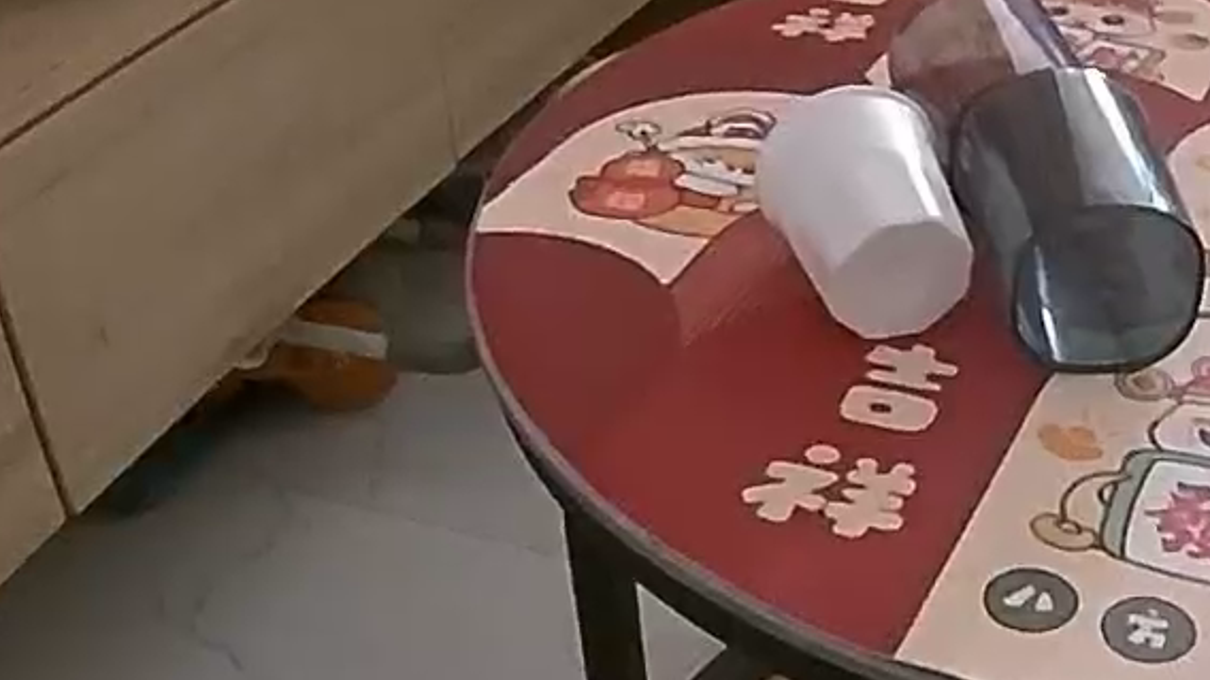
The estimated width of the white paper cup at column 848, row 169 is 5 cm.
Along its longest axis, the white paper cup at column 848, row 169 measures 8 cm.
